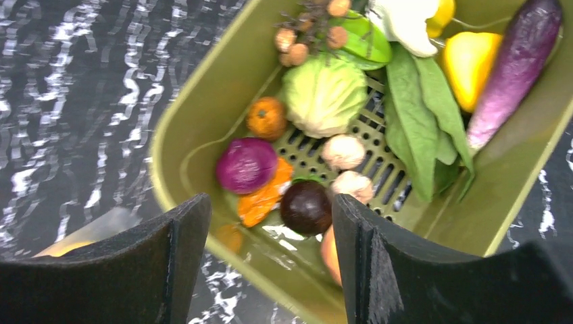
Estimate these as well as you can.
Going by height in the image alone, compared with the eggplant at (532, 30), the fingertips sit lower.
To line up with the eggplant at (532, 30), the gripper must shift right.
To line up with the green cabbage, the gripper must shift right.
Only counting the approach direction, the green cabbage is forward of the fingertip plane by 176 mm.
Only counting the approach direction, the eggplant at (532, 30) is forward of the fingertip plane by 179 mm.
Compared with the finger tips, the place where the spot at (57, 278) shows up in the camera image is lower.
